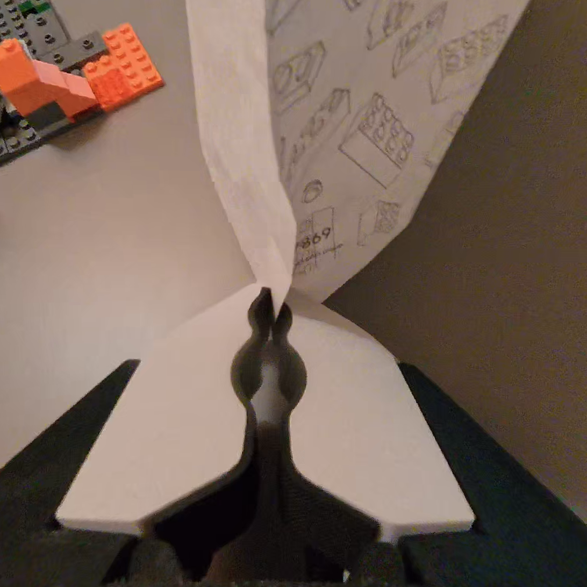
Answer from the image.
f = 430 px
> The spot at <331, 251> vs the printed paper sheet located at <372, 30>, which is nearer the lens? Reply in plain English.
The spot at <331, 251> and the printed paper sheet located at <372, 30> differ in depth, and the closer of them is the printed paper sheet located at <372, 30>.
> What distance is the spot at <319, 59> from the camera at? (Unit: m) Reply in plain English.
From the lens, the spot at <319, 59> is about 0.075 meters away.
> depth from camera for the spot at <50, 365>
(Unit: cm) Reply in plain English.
The spot at <50, 365> lies at roughly 16.1 centimeters from the camera.
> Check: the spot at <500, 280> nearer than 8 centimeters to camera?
no
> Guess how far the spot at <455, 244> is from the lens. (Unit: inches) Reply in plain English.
In this image, the depth of the spot at <455, 244> is roughly 6.7 inches.
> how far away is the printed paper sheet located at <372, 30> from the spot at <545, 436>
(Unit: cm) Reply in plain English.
Measured point to point, the spot at <545, 436> and the printed paper sheet located at <372, 30> are 12.7 centimeters apart.
